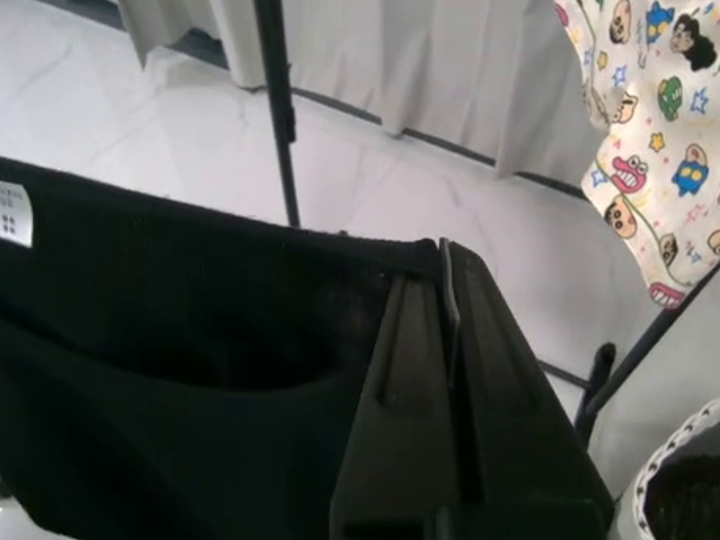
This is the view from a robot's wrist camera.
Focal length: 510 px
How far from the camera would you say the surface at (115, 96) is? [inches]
70.5 inches
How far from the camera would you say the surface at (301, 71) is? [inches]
68.4 inches
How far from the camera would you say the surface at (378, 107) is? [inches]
64.7 inches
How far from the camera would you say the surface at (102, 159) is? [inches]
62.6 inches
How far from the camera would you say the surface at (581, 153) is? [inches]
55.3 inches
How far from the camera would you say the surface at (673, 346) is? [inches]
46.2 inches
